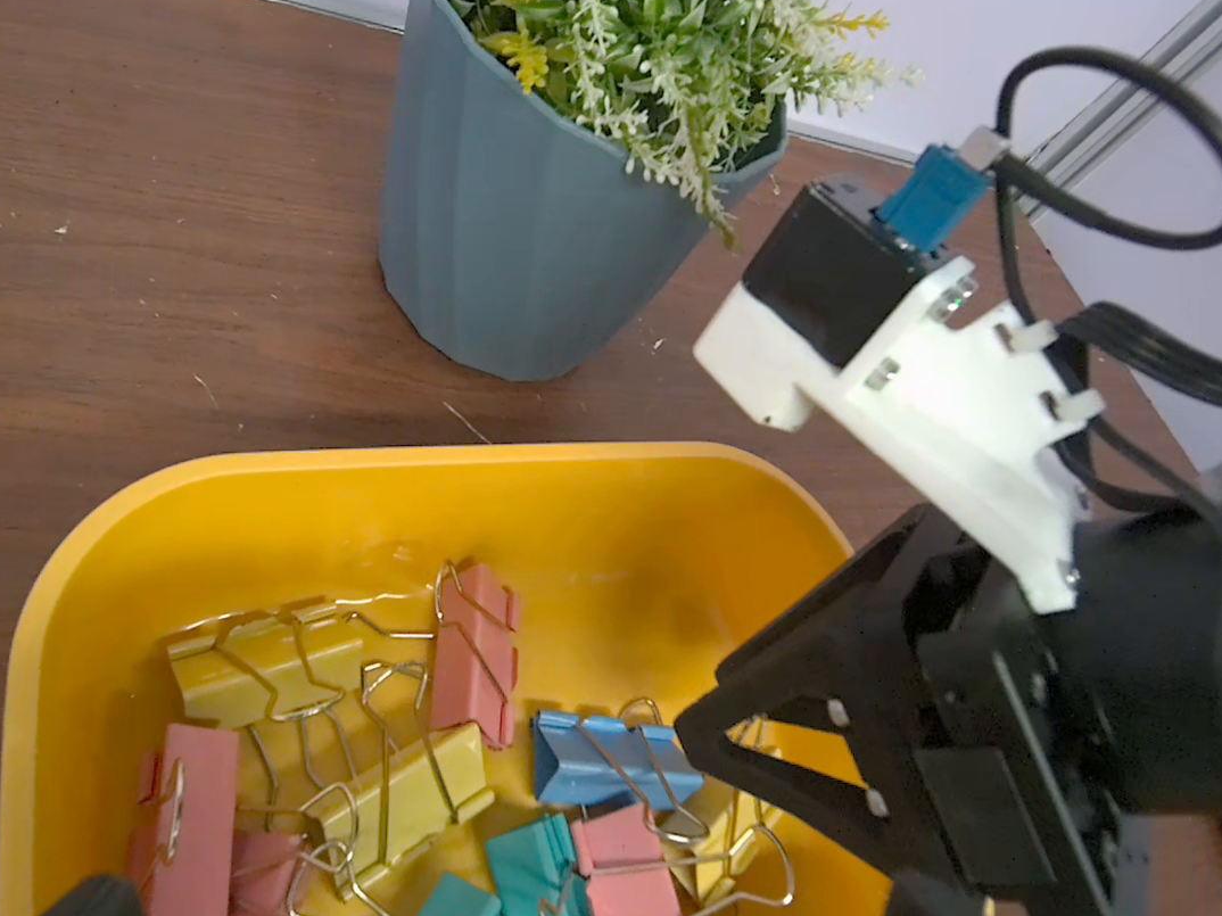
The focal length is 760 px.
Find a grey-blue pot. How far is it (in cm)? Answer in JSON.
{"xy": [535, 244], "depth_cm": 25.4}
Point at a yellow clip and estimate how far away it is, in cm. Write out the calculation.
Position in the image: (269, 666)
Endpoints: (176, 681), (363, 651)
Span in pixels = sqrt((363 - 176)^2 + (681 - 651)^2) = 189 px
Physical span: about 5.2 cm
Depth = focal length * physical span / span in pixels = 760 * 5.2 / 189 = 20.9 cm
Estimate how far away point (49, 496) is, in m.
0.237
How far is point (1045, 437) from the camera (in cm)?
15.5
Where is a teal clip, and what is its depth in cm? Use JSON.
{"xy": [535, 856], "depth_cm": 22.2}
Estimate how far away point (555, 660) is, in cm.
27.2
